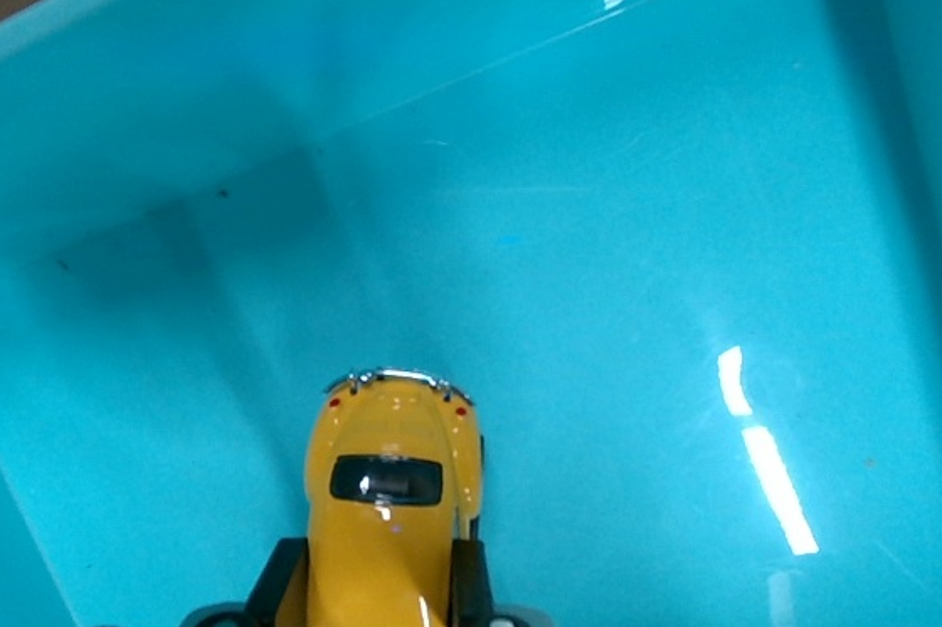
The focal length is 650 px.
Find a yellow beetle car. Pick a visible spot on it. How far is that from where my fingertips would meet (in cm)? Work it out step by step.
Where the fingertips would meet: at (383, 579), depth ≈ 16.4 cm
Yellow beetle car: at (394, 458), depth ≈ 15.5 cm
Ahead = object depth - fingertip depth = 15.5 - 16.4 = -0.9 cm
Right of the fingertips ≈ 0.3 cm
Down from the fingertips ≈ -3.2 cm
Total distance = √(ahead² + right² + down²) = √((-0.9)² + 0.3² + (-3.2)²) = 3.3 cm
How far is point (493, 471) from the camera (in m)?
0.20
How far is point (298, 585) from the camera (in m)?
0.15
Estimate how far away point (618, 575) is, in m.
0.20
